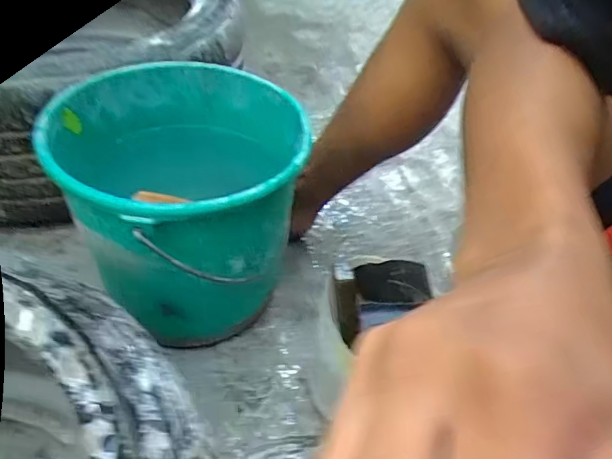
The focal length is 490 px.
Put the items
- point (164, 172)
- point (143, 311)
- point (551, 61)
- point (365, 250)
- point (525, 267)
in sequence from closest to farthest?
point (525, 267) → point (551, 61) → point (143, 311) → point (164, 172) → point (365, 250)

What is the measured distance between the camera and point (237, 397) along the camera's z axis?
1.881 ft

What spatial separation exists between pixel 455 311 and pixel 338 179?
52.1cm

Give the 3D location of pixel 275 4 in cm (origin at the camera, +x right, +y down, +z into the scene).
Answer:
(-8.5, -63.6, 137.9)

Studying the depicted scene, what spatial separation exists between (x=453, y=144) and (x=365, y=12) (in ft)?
2.297

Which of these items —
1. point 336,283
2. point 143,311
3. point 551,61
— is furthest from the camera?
point 143,311

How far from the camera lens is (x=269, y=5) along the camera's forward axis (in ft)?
4.551

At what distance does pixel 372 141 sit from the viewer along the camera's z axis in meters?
0.621

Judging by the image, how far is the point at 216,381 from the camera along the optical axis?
584 millimetres

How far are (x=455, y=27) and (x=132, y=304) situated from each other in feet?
1.514

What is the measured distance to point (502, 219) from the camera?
0.208 m

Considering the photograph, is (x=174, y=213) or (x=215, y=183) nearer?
(x=174, y=213)

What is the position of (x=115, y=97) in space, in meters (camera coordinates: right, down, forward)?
(-0.230, -0.160, 0.589)

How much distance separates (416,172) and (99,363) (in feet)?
2.366

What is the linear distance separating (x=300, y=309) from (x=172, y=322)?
179 millimetres

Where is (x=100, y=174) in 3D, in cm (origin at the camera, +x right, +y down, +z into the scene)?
(-24.9, -6.7, 59.2)

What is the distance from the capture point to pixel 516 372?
0.115m

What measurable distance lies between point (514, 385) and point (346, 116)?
0.497 metres

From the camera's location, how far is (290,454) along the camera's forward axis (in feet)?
1.761

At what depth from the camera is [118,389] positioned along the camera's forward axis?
32.4 cm

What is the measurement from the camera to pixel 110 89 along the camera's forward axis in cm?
57.9

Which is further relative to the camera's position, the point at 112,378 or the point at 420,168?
the point at 420,168
